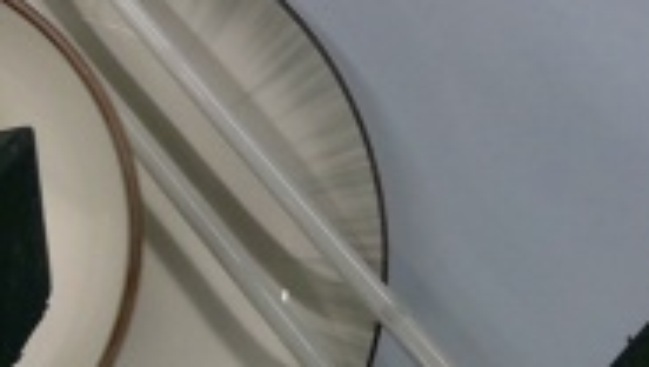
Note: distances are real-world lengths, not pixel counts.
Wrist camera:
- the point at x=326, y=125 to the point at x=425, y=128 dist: 46 mm
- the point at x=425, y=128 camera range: 242 mm
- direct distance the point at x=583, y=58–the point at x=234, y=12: 124 mm
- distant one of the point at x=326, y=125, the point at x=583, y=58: the point at x=583, y=58
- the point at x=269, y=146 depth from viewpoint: 215 mm
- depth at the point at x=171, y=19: 206 mm
